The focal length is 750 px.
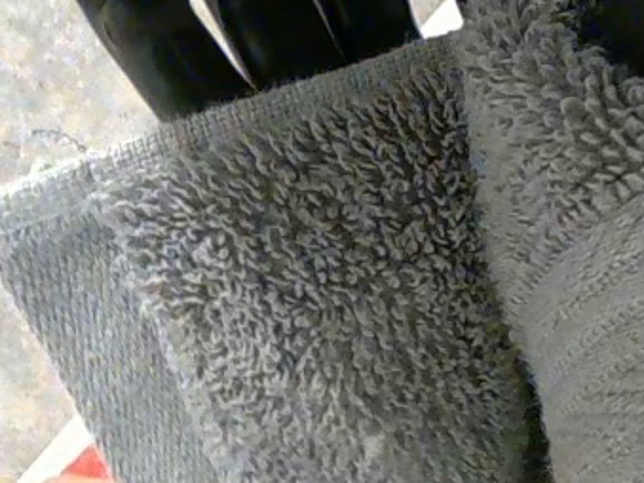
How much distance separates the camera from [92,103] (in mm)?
570

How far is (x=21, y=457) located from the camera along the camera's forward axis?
24.63 inches

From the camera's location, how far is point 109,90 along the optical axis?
1.873 feet

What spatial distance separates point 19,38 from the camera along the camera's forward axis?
0.549 meters

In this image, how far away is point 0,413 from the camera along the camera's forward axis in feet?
2.016

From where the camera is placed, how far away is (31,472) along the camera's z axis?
62.6 centimetres
